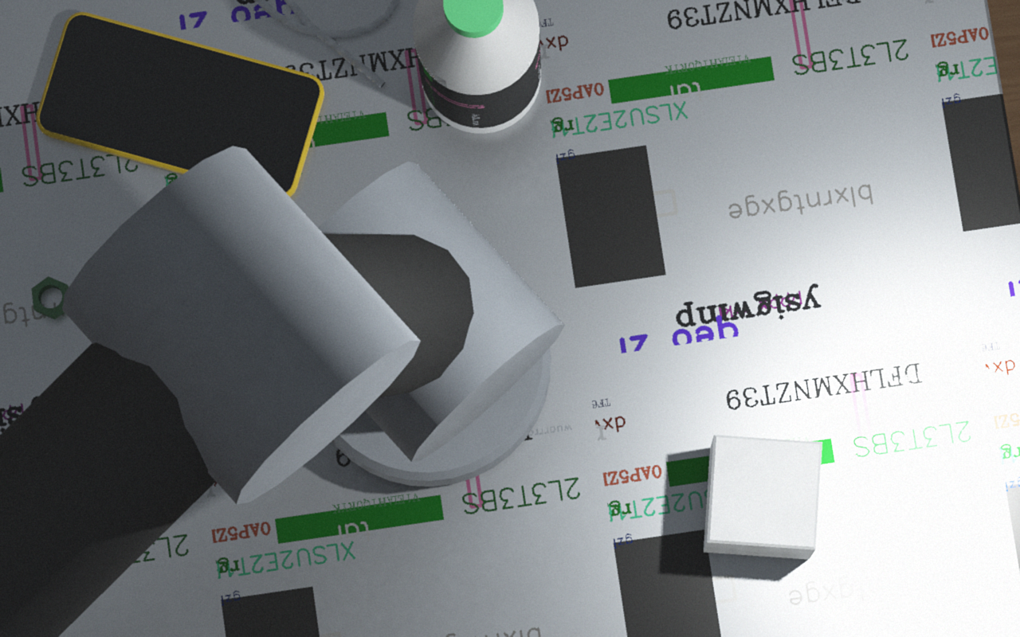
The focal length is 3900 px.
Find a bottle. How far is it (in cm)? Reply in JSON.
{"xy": [478, 60], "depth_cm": 197.9}
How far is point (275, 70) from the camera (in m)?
2.108
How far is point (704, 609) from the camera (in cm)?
206.8
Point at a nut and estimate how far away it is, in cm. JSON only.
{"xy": [39, 292], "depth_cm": 209.0}
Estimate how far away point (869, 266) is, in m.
2.095
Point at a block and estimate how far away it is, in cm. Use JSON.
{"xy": [763, 497], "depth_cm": 202.0}
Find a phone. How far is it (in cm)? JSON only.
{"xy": [175, 100], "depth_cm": 210.7}
